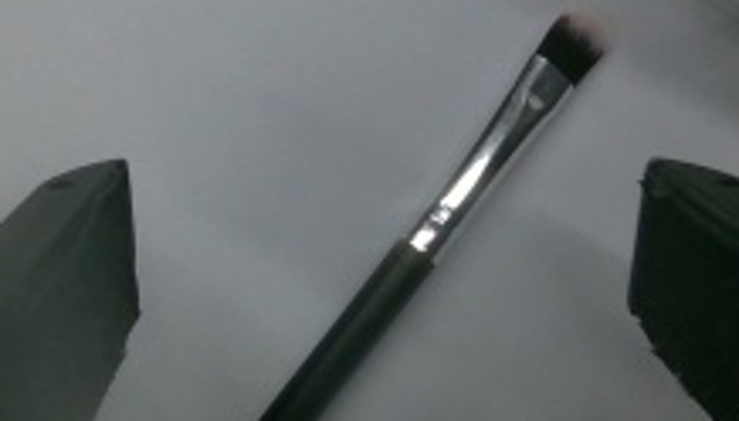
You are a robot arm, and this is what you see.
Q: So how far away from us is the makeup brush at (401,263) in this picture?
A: 4.9 in
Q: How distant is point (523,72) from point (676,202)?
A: 2.0 in
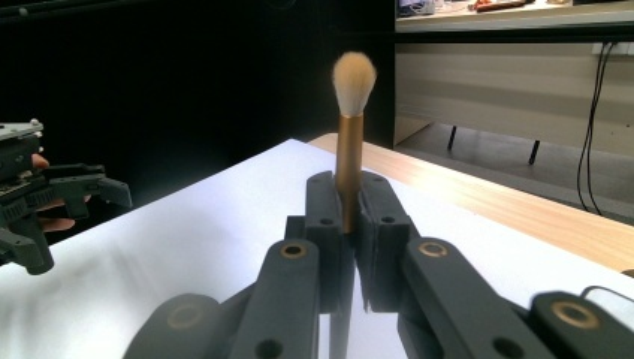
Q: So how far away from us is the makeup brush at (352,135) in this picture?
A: 3.5 in
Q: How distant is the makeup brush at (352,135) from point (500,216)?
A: 14.7 in
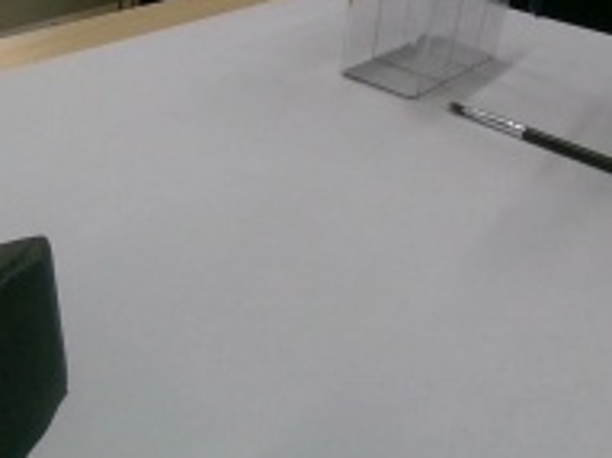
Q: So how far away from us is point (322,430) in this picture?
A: 8.5 in
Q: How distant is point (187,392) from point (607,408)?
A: 5.5 in
